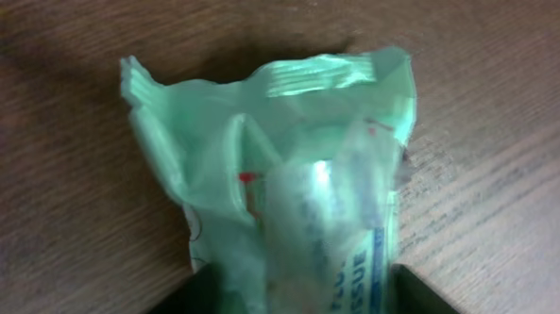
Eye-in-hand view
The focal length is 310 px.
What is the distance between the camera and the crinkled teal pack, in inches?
The estimated depth of the crinkled teal pack from the camera is 2.9 in.
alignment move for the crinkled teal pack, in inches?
Before approaching the crinkled teal pack, the arm must first move 0.8 in to the left and 1.9 in up.
